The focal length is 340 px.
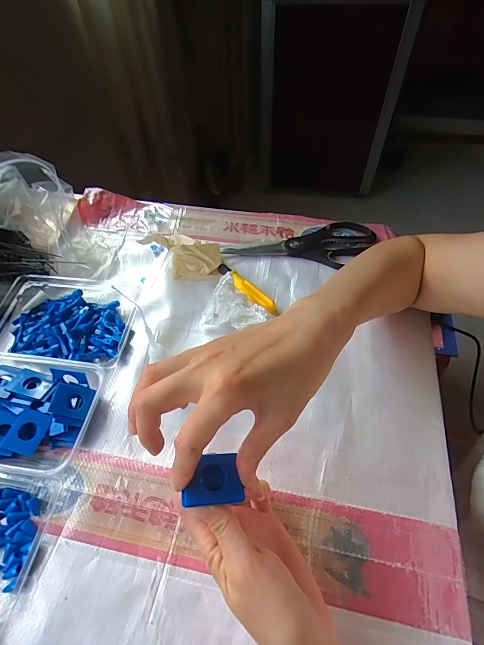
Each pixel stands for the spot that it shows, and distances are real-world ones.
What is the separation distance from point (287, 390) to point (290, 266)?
0.962ft

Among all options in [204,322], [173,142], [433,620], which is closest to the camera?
[433,620]

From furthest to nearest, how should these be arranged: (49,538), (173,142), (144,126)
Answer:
1. (173,142)
2. (144,126)
3. (49,538)

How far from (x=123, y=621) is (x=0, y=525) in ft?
0.457

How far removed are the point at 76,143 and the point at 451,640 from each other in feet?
5.429

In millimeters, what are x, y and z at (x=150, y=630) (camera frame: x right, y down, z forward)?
(-72, 243, 270)

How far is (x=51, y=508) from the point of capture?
0.322 meters

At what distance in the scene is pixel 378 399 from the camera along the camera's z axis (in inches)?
14.66

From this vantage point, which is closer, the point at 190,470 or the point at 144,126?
the point at 190,470

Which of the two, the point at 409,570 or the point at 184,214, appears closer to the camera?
the point at 409,570

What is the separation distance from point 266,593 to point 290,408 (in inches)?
4.41

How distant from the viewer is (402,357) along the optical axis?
0.401 meters

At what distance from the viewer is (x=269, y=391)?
0.713 feet

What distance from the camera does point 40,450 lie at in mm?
353

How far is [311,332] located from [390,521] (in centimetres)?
20.1

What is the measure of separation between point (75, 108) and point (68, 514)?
54.42 inches

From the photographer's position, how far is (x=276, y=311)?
44.2cm

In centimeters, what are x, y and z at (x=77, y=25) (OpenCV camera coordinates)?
(-47.9, -86.8, 100.1)

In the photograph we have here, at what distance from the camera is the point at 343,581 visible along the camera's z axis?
28.2 cm

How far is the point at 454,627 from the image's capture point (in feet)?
0.863

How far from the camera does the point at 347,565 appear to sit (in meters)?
0.286

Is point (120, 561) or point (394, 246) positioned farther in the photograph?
point (394, 246)

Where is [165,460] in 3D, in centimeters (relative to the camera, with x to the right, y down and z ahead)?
(-7.6, 13.7, 34.1)
